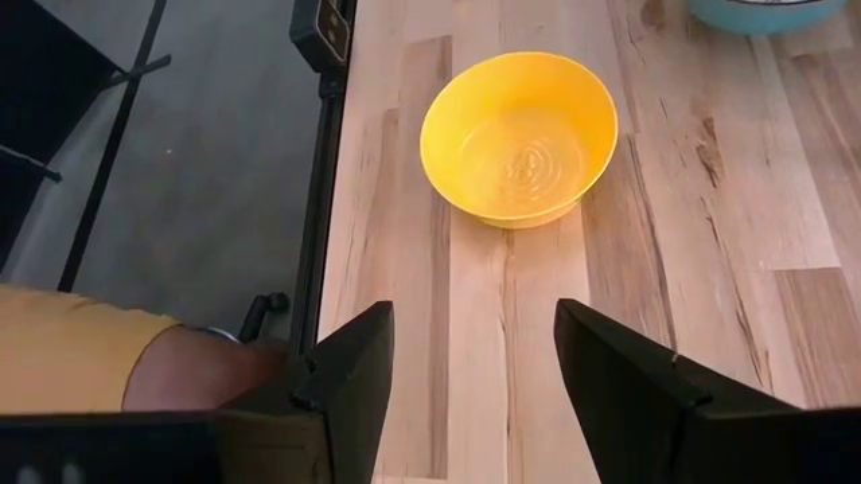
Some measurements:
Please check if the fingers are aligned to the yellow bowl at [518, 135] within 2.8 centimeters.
No.
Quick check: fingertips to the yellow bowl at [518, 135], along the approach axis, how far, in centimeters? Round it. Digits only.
23
